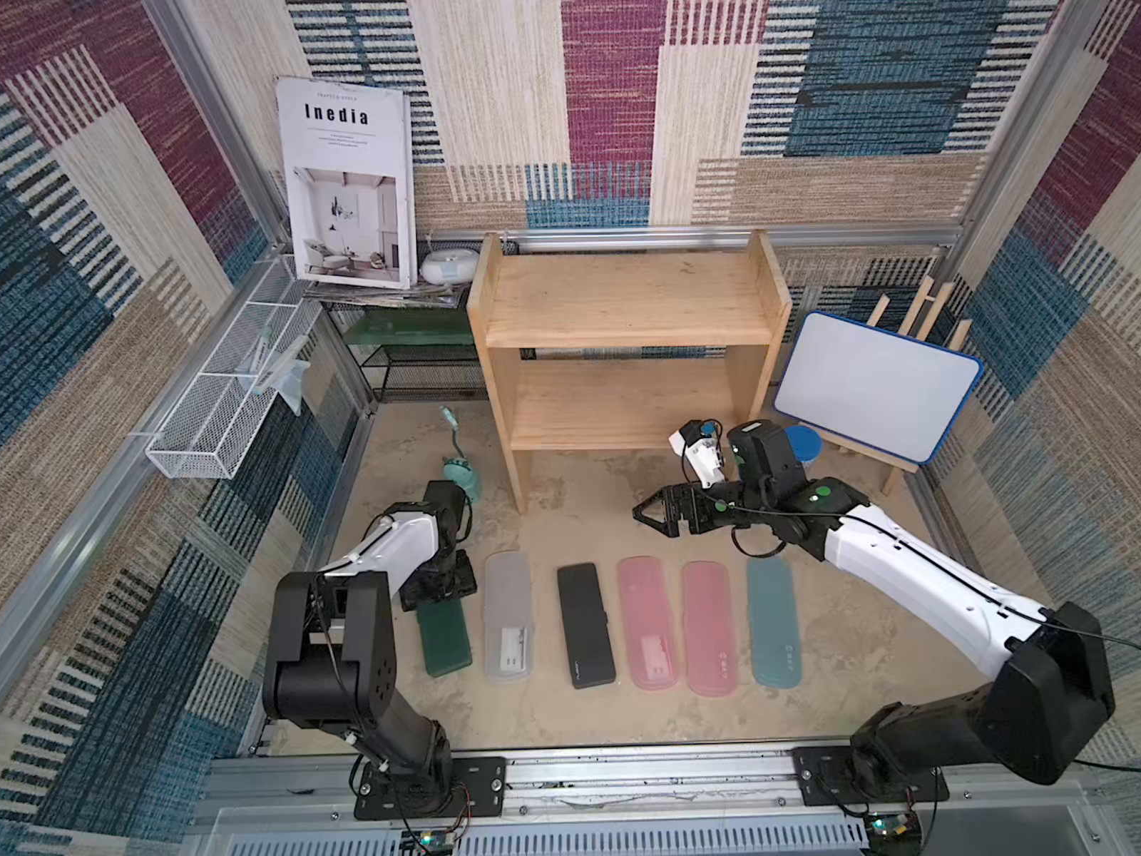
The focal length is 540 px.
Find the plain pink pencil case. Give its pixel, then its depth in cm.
(708, 611), 91.0 cm
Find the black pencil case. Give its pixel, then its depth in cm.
(588, 638), 86.4 cm
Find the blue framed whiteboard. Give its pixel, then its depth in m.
(837, 367), 0.950 m
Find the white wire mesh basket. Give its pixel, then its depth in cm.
(208, 435), 71.5 cm
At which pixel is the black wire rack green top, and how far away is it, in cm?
(408, 355), 117.1 cm
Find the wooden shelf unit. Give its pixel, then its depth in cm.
(577, 350), 119.3 cm
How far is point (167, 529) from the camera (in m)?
0.706
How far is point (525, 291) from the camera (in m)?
0.770
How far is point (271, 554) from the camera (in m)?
0.915
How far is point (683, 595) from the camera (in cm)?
92.5
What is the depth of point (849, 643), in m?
0.878
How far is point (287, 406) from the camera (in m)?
0.778
